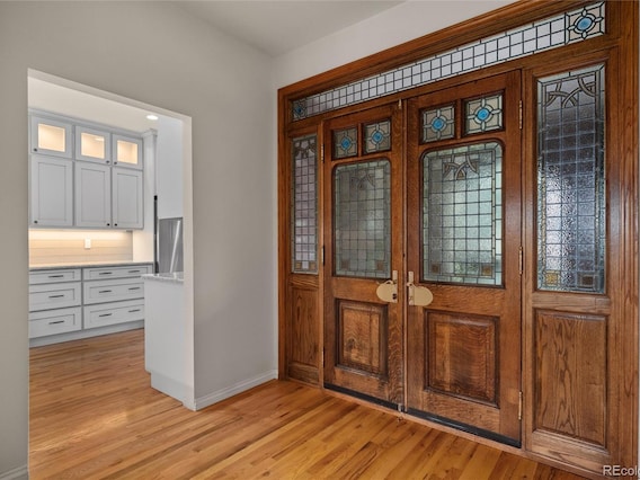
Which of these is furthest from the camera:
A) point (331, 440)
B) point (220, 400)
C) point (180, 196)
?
point (180, 196)

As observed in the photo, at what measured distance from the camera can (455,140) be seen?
97.6 inches

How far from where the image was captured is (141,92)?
2.51m

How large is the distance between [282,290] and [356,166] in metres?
1.33

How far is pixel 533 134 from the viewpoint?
2.19m

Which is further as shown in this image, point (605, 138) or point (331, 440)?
point (331, 440)

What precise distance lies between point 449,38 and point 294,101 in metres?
1.46

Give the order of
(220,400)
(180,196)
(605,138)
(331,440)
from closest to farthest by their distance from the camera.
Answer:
(605,138)
(331,440)
(220,400)
(180,196)

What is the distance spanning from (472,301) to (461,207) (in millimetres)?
620

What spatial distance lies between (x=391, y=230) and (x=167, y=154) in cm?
269

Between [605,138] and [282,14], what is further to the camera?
[282,14]

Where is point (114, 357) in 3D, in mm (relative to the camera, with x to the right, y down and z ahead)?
(-2329, 1333, 4139)

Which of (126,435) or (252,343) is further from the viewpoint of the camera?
(252,343)

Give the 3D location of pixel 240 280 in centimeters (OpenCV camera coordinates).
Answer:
(-69, 35, 319)

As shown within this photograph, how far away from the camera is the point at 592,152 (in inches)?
80.0

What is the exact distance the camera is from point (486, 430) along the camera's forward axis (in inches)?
92.6

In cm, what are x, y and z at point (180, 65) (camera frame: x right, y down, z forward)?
(-104, -130, 274)

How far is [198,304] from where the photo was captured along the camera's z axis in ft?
9.37

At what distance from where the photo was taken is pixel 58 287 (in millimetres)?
4727

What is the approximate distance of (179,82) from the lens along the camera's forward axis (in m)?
2.73

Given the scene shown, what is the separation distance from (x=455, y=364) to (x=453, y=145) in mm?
1472

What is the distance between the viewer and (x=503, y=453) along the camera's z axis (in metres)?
2.25

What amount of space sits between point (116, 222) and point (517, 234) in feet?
18.1
